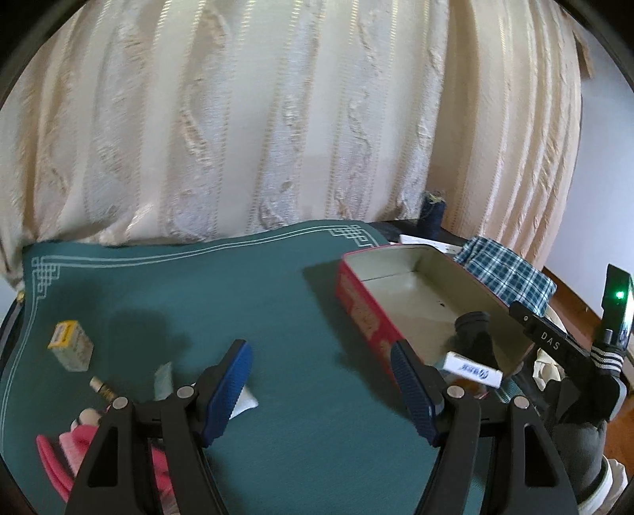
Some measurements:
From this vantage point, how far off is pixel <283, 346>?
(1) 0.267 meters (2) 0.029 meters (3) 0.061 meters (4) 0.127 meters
(1)
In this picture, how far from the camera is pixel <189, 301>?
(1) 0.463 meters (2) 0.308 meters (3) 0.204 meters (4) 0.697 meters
(2)
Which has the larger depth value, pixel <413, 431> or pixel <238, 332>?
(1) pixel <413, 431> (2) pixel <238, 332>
(2)
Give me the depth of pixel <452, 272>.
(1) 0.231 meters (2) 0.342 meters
(2)
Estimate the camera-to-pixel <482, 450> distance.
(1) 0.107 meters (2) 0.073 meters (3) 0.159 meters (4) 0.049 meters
(3)
